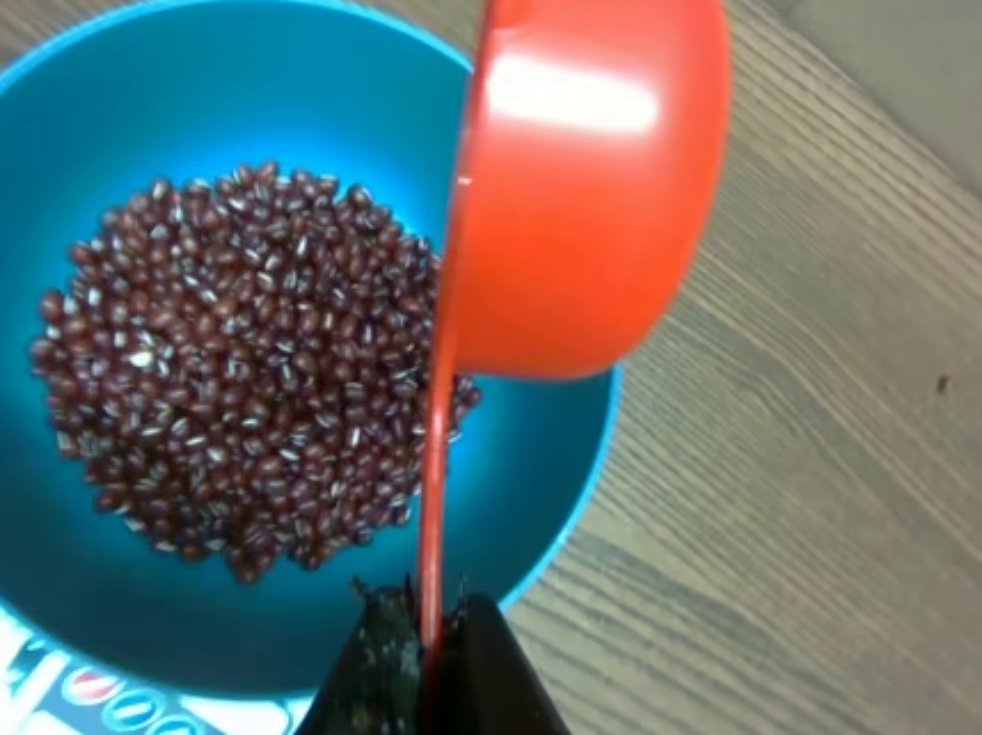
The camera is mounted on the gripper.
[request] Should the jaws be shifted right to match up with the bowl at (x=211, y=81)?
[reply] nope
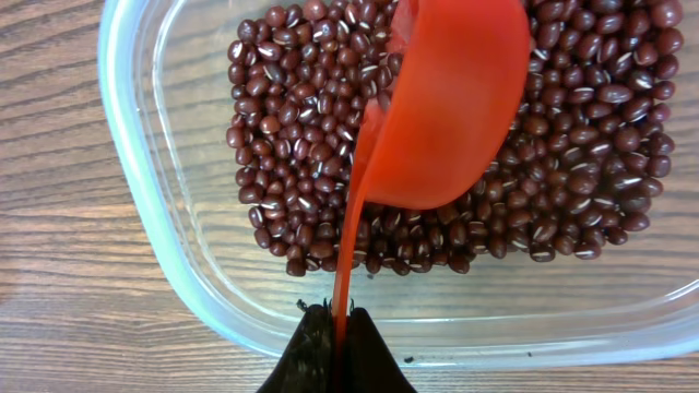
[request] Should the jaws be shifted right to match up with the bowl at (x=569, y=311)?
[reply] yep
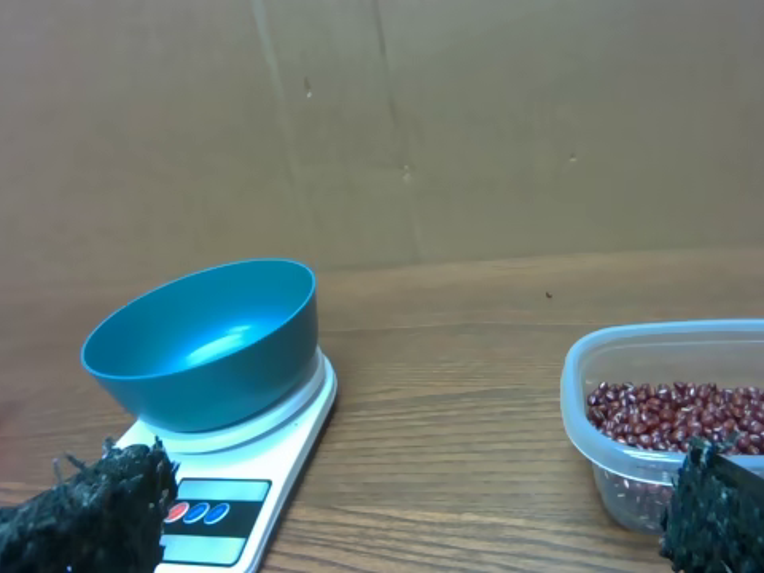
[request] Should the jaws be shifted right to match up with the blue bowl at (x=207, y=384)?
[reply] nope
